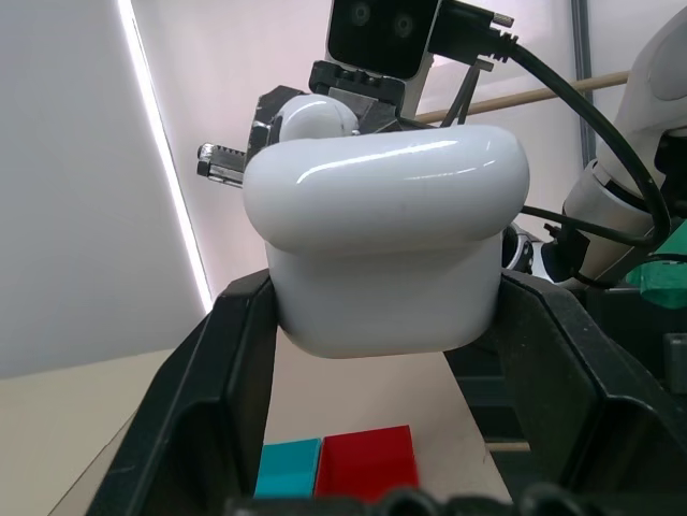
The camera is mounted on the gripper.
1. Distance from camera to pixel x=607, y=346: does it exceed 0.028 metres?
Yes
2. Range to pixel x=365, y=228? Answer in m. A rough figure will do.
0.08
3. Looking at this photo, what's the depth of pixel x=326, y=475? Answer in m. A rough figure will do.
0.32
4. How far from the camera would you say pixel x=396, y=317 is? Answer in m. A rough figure will do.
0.09
5. Find the depth of pixel x=365, y=257. Answer in m. A rough figure will do.
0.09
6. camera to pixel x=590, y=171 distance pls
Answer in m. A rough figure will do.
0.30
7. Estimate how far from the lens pixel x=670, y=173 is. Answer in m. A rough figure will do.
0.25
